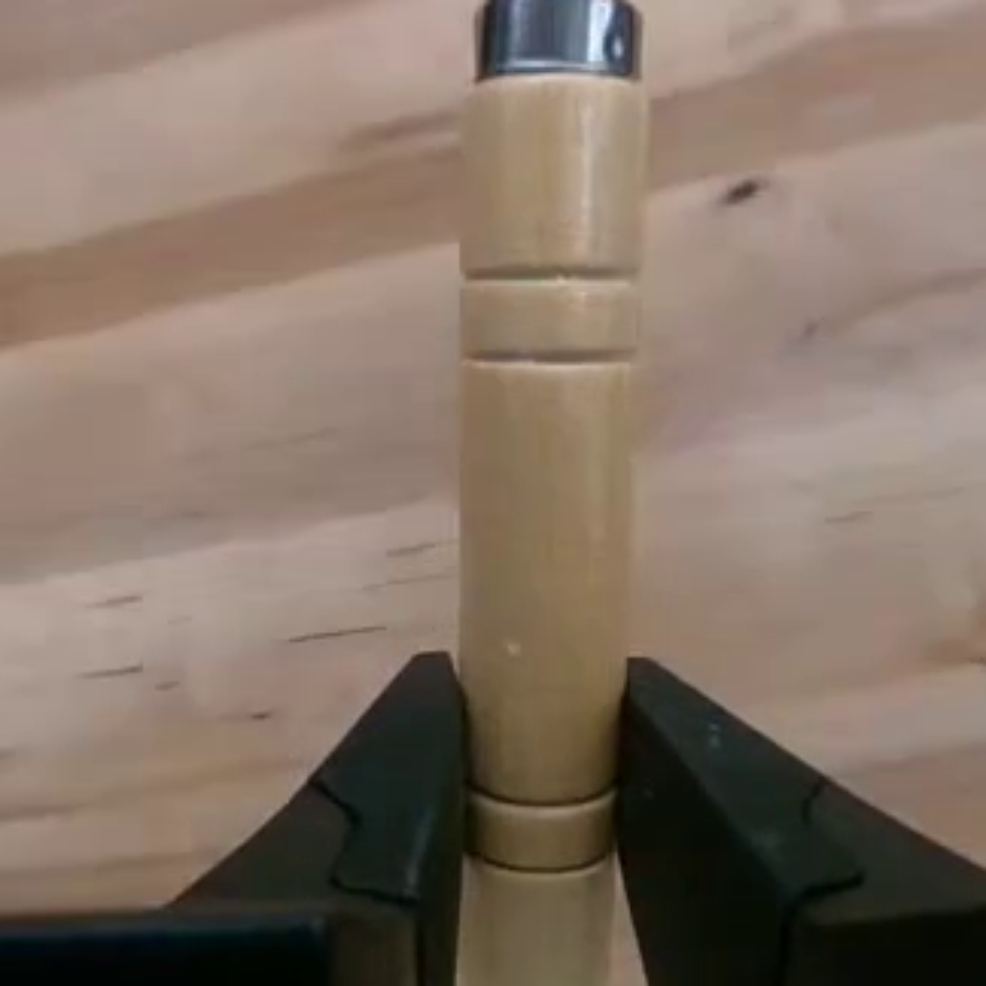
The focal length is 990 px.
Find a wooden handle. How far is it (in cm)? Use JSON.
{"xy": [552, 126], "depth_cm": 8.2}
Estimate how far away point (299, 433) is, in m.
0.180
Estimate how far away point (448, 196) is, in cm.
17.2
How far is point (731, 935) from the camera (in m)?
0.067
